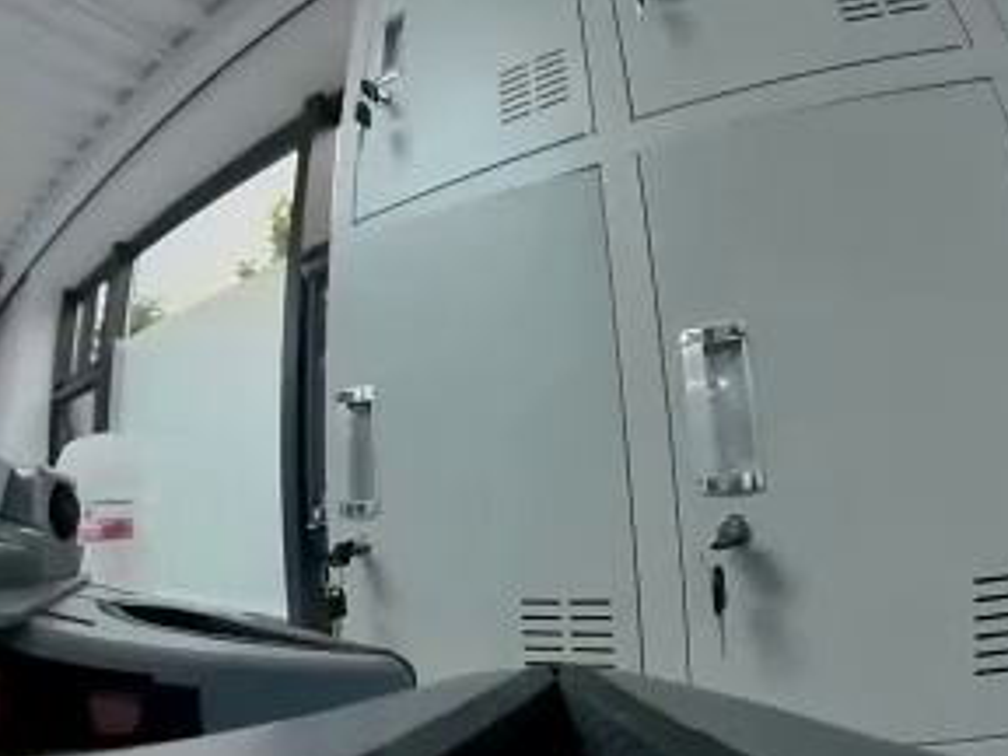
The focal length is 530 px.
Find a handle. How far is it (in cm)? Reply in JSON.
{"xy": [726, 411], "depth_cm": 32.3}
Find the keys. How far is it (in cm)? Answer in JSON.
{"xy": [719, 554], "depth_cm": 31.4}
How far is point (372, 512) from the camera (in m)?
0.41
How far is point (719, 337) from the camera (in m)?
0.33
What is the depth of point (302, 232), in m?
1.56
